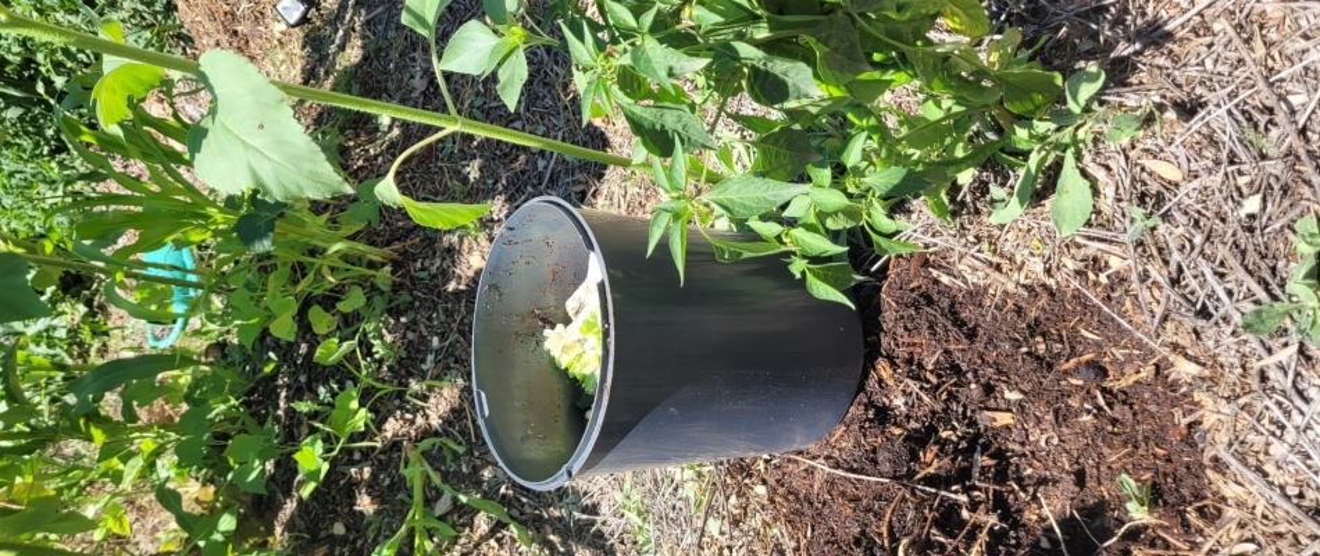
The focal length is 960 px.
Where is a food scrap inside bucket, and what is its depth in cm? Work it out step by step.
Location: (580, 335)
Edges: (588, 416), (592, 255)
Apparent size = √((592 − 588)² + (416 − 255)²) = 161 px
Real size ≈ 17.4 cm
Depth = focal length × real size ÷ apparent size = 960 × 17.4 ÷ 161 = 103.8 cm
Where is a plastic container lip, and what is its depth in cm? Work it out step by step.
Location: (605, 355)
Edges: (549, 488), (566, 202)
Apparent size = √((566 − 549)² + (488 − 202)²) = 287 px
Real size ≈ 25.4 cm
Depth = focal length × real size ÷ apparent size = 960 × 25.4 ÷ 287 = 85.0 cm
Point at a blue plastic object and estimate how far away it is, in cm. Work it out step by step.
Location: (178, 291)
Edges: (168, 346), (172, 243)
Apparent size = √((172 − 168)² + (346 − 243)²) = 103 px
Real size ≈ 16.7 cm
Depth = focal length × real size ÷ apparent size = 960 × 16.7 ÷ 103 = 155.7 cm
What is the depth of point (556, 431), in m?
1.10
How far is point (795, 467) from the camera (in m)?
1.05
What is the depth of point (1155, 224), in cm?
81.3
